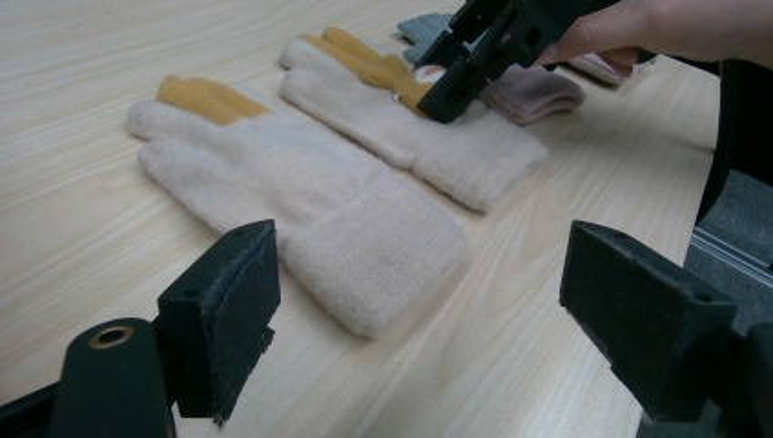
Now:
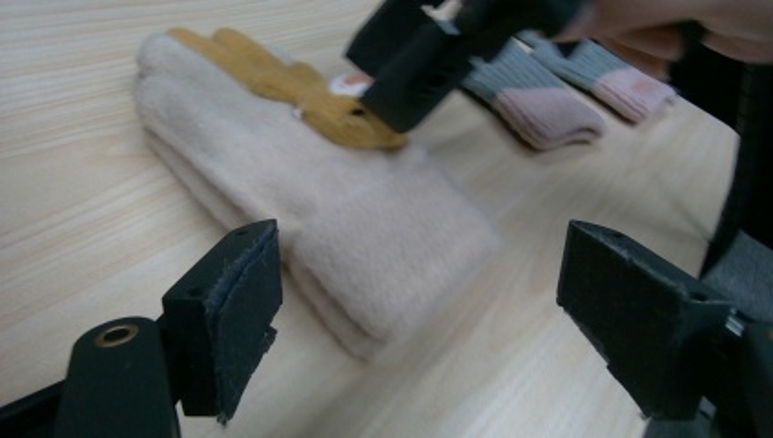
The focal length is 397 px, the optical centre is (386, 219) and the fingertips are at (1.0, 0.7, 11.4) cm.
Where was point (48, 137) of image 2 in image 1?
[54, 180]
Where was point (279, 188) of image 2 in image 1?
[275, 198]
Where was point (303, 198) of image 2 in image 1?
[296, 206]
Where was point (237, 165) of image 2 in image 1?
[232, 188]
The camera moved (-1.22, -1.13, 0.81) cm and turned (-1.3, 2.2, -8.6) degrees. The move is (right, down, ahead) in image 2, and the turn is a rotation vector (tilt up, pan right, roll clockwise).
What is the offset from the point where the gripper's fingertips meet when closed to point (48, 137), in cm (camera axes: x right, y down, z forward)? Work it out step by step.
Match in image 1: (54, 180)
Lens distortion: small
With the camera's turn undone = (54, 180) rotated by (1.3, -2.2, 8.6) degrees = (37, 117)
Disparity in y = 117 - 137 = -20 px
Pixels from centre = 117 - 219 = -102 px
Depth = (focal length * move down - pixels from centre * move ahead) / disparity = (397 * (-1.13) - (-102) * 0.81) / (-20) = (-448.61 - (-82.62)) / (-20) = -365.99 / (-20) = 18.3 cm
Right of the camera ≈ -15.8 cm
Down from the camera ≈ -3.8 cm
Offset = (right, down, depth) - fingertips = (-15.8, -3.8, 18.3) - (1.0, 0.7, 11.4) = (-16.8, -4.5, 6.9) cm
If I closed now, would that point be between the fingertips? no
